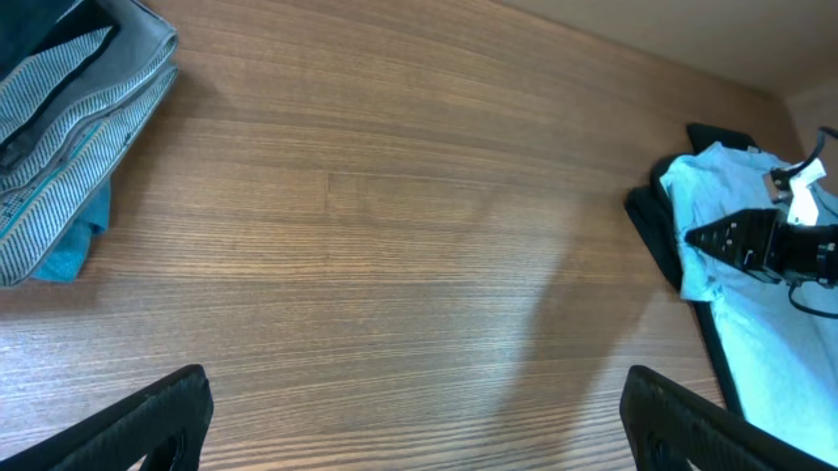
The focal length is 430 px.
Relative to the hand, does the blue fabric at [59, 270] fall on the left or right?
Answer:
left
In the approach direction, what's the distance between the fingertips and the blue fabric at [59, 270]? Use centimetres. A rough figure will do.
Answer:
16
